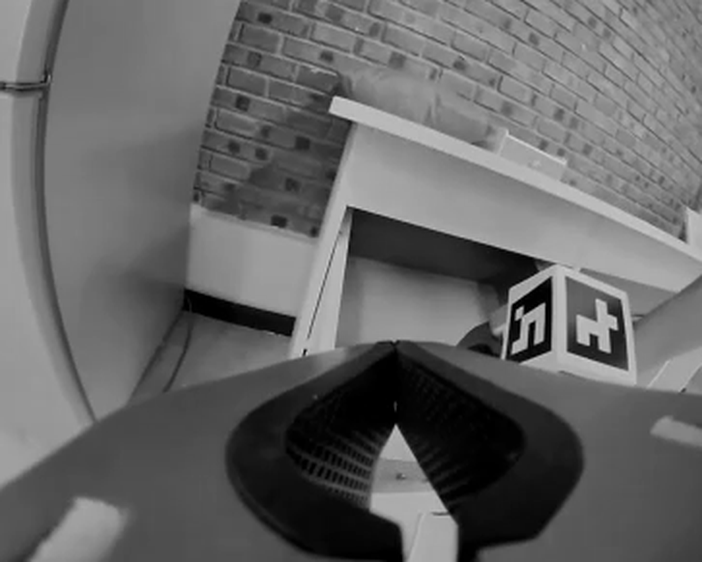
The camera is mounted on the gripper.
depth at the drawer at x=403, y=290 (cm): 42
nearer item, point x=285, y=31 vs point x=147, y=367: point x=285, y=31
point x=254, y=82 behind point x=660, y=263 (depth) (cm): 30
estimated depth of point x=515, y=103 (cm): 66
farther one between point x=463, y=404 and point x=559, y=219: point x=559, y=219
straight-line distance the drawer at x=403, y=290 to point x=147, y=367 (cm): 81
